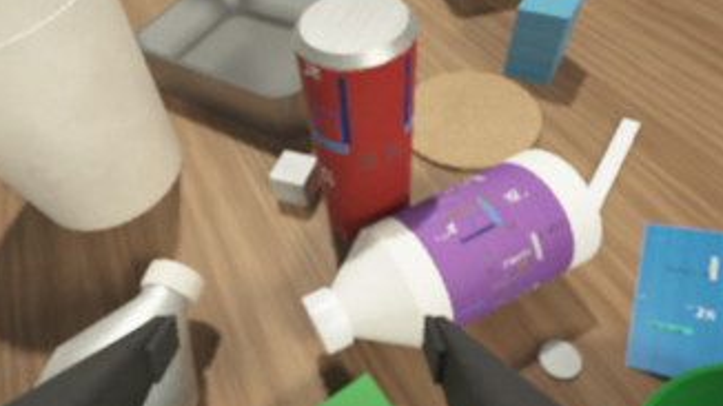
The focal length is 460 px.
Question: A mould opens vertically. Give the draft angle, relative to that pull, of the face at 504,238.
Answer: Roughly 60°

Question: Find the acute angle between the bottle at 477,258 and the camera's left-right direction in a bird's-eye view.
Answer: Roughly 29°

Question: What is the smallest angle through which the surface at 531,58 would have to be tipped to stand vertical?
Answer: Roughly 0°

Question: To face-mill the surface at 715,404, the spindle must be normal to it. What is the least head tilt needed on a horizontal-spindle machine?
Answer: Roughly 26°

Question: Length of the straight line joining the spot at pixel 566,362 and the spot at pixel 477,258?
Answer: Roughly 8.1 centimetres

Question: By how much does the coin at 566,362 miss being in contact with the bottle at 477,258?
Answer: Roughly 2.9 centimetres

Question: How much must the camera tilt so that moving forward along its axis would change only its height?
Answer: Roughly 38°

